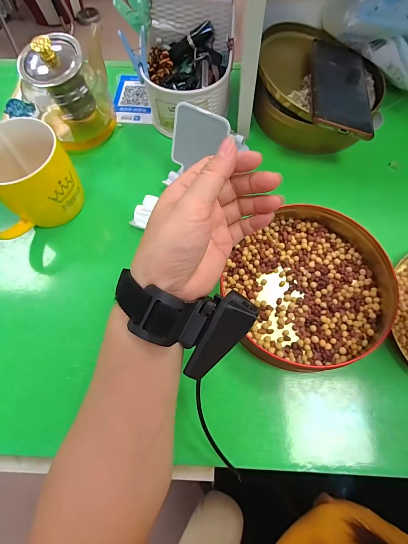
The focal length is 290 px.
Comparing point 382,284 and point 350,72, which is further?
point 350,72

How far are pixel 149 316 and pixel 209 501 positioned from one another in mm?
323

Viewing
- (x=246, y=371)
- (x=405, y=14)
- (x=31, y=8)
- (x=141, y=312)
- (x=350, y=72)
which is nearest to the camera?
(x=141, y=312)

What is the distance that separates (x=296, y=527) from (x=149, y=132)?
52.9cm

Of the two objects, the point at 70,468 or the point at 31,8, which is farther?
the point at 31,8

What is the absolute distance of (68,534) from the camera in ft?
0.699

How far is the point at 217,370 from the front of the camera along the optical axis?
0.290 meters

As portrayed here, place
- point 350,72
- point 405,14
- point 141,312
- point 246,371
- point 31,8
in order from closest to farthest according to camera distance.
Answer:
point 141,312, point 246,371, point 405,14, point 350,72, point 31,8

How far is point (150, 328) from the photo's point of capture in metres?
0.195

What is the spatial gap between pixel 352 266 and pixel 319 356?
0.109 metres

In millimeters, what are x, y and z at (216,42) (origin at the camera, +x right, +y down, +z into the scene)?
(17, -307, 385)

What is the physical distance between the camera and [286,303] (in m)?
0.309

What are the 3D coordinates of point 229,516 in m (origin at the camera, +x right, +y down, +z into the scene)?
(0.032, 0.304, 0.372)

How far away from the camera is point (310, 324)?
0.297 m

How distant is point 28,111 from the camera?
0.335 m

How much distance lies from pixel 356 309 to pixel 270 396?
0.409 feet

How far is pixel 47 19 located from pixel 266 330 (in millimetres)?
2273

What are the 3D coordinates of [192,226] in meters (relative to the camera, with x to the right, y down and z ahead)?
(-0.007, -0.029, 0.184)

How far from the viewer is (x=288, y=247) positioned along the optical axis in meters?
0.328

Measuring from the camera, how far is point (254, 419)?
11.07 inches

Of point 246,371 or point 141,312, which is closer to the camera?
point 141,312

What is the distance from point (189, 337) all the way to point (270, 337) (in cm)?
11.4

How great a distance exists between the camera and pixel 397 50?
1.174 ft
